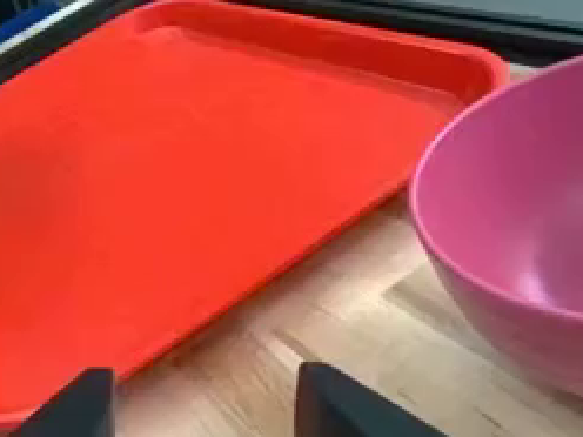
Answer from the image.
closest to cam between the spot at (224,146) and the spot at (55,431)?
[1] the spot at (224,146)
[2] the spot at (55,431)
2
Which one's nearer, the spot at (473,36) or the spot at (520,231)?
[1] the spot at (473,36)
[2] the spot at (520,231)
2
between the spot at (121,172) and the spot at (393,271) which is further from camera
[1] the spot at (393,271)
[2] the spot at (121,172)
2
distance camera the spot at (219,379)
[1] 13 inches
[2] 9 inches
1
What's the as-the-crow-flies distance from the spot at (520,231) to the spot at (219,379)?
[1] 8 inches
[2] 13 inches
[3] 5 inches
3
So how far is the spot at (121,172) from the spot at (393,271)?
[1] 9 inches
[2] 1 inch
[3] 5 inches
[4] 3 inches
1
